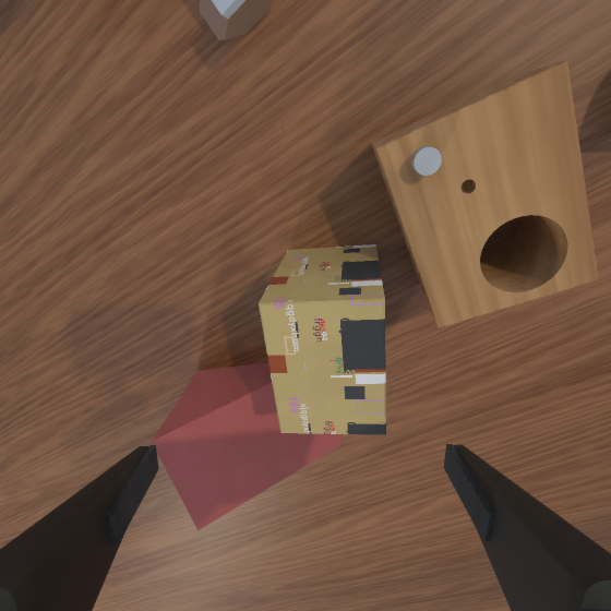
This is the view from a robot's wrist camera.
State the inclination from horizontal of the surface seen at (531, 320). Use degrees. approximately 0 deg
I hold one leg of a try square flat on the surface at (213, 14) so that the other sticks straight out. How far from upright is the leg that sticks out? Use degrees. approximately 59 deg
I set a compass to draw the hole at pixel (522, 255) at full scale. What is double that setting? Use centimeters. approximately 3.4 cm
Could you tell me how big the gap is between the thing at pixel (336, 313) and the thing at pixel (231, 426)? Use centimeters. approximately 0.5 cm
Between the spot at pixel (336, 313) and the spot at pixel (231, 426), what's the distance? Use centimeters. approximately 12.6 cm
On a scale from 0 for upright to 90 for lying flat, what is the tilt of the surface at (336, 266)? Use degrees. approximately 0 deg
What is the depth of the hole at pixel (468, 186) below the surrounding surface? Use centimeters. approximately 0.6 cm
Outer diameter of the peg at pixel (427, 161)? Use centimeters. approximately 1.0 cm
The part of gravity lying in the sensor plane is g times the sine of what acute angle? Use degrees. approximately 27 deg
